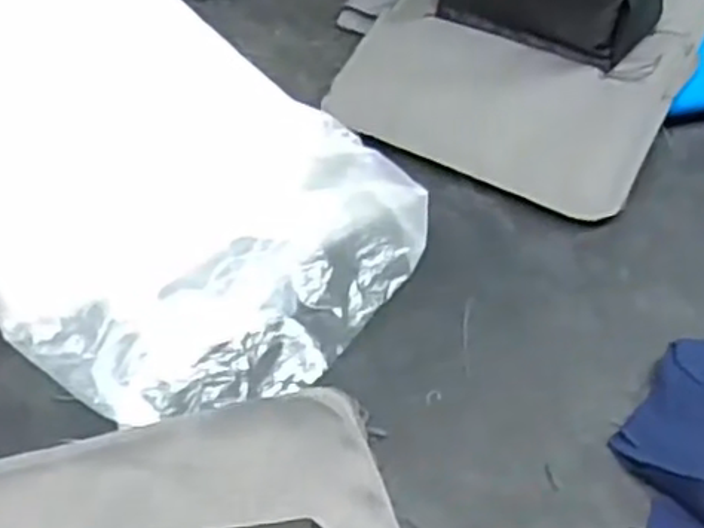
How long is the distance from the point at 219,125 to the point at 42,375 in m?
0.195

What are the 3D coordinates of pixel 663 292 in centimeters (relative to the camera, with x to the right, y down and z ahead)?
(18.6, 1.7, 52.0)

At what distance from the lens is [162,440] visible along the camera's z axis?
457mm

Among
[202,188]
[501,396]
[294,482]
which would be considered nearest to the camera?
[294,482]

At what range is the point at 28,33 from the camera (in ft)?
2.180

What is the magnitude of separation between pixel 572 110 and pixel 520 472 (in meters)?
0.250

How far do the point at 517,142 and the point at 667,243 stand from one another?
11.7cm

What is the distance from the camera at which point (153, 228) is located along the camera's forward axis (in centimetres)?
54.3

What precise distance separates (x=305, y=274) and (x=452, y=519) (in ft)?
0.508

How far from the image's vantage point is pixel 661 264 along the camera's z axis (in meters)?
0.534

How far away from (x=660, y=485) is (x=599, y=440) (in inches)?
1.57

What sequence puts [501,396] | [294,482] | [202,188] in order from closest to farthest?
[294,482] → [501,396] → [202,188]

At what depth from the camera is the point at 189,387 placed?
0.488 meters

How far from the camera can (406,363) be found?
496 millimetres

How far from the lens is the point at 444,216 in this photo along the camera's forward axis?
56.1 centimetres

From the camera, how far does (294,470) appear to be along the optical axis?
0.444 meters

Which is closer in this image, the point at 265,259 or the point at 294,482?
the point at 294,482

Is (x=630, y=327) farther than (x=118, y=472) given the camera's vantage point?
Yes

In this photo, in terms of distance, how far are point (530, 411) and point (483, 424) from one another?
0.090 ft

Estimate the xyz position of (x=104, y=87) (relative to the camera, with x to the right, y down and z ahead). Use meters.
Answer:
(-0.166, -0.120, 0.629)

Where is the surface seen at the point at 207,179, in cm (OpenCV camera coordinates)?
(-8.8, -5.2, 56.5)

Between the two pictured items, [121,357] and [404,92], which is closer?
[121,357]

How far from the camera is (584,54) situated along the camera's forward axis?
596 mm
